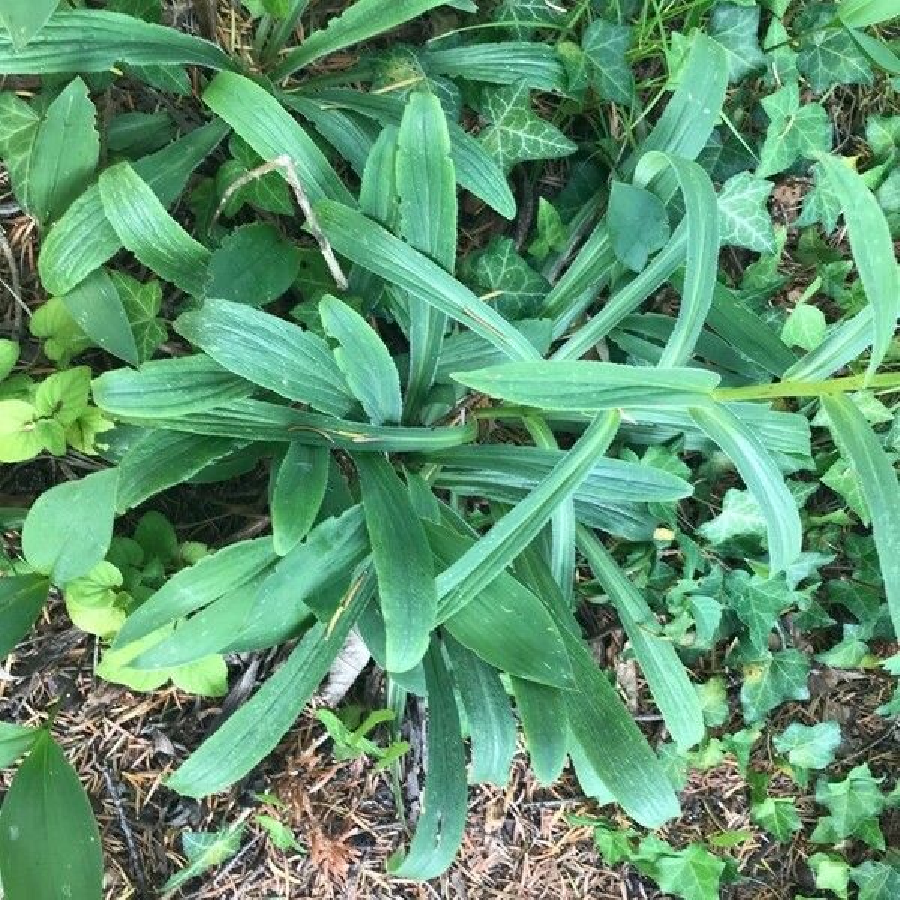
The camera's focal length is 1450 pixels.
1. Which is nearer to us in this shot, the variegated ivy leaf located at 518,128 or the dry stick located at 302,203?
The dry stick
2. how long the broad green leaf located at 426,224 is, in cm?
14.4 cm
3. teleop here, will the broad green leaf located at 426,224 fit between the pads at 4 cm open? (yes/no)
Yes
4. From where this photo was taken, how far away is the broad green leaf located at 426,224, in cm?
66.3 cm
5. How long would a straight line from the dry stick located at 302,203 to the broad green leaf located at 426,224 be, in cm?
5.7 cm
